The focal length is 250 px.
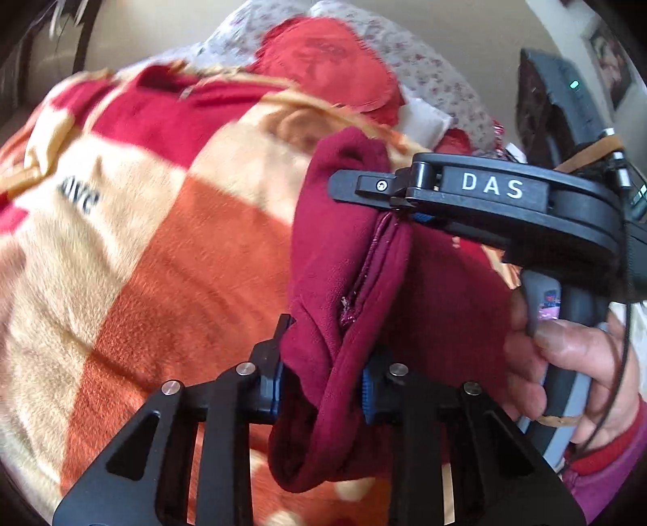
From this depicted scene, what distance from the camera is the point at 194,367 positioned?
0.114m

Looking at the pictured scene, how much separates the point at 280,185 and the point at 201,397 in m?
0.148

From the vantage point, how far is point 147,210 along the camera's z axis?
0.133 m

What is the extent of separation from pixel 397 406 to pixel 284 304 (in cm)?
10.8

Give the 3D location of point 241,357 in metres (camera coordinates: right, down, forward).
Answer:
(-0.046, 0.054, 0.133)

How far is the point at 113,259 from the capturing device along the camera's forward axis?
10.9cm

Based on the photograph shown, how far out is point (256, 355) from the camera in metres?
0.088

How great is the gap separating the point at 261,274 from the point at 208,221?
0.051 meters

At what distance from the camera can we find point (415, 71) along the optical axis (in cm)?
60.0

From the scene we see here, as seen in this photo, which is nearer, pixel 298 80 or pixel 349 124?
pixel 349 124

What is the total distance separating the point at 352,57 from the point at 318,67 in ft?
0.305

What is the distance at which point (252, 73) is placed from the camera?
0.470 m

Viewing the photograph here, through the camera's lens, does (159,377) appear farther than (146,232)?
No

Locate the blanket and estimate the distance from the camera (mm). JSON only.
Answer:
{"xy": [170, 251], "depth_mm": 133}

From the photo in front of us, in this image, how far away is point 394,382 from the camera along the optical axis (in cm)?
7.2

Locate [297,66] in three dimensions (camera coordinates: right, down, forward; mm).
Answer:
(-55, -484, 467)

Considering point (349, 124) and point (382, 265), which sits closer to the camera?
point (382, 265)

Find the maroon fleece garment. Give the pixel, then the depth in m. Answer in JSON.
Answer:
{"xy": [339, 283], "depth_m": 0.096}

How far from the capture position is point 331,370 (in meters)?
0.084
